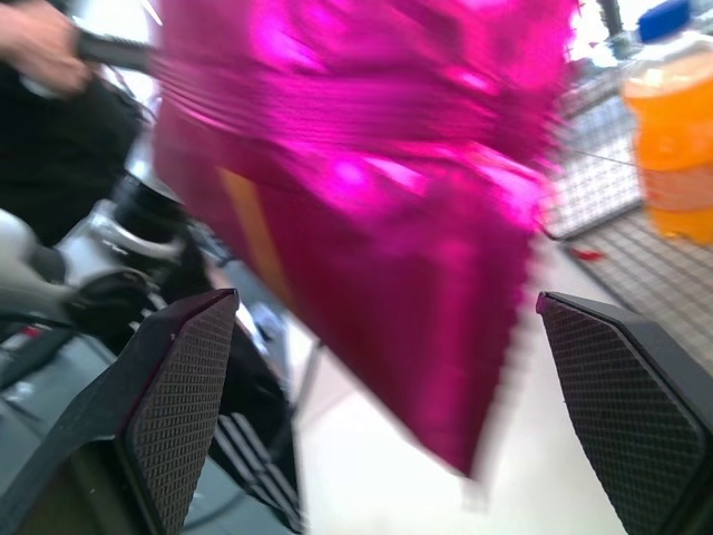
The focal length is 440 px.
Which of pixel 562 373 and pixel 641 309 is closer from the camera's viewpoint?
pixel 562 373

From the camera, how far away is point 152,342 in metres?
0.070

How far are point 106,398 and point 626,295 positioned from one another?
12.50 inches

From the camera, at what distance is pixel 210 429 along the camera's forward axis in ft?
0.273

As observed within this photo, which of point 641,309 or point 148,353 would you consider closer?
point 148,353

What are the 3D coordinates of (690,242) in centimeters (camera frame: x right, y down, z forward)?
(23.4, -1.7, 30.1)

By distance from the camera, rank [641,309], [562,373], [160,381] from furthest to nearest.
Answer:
1. [641,309]
2. [562,373]
3. [160,381]

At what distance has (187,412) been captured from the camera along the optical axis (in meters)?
0.072

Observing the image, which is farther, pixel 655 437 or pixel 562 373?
pixel 562 373

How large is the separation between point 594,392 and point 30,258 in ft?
1.119

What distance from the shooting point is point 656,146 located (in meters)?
0.292

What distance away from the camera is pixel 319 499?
290mm

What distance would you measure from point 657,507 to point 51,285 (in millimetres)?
352

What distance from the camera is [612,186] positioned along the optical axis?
39.2cm

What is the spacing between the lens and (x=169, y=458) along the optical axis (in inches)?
2.57

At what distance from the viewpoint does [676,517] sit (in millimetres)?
61

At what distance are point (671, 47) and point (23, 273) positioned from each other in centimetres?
42.8

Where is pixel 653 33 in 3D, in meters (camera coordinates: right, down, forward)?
(0.179, -0.138, 0.257)

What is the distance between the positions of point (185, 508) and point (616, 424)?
0.238 ft

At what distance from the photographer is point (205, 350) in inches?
3.24

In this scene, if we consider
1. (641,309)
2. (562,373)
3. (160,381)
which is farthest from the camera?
(641,309)

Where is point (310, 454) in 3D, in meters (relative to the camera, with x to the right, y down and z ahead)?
(-0.031, 0.140, 0.327)

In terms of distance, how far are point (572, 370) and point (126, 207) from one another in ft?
1.112
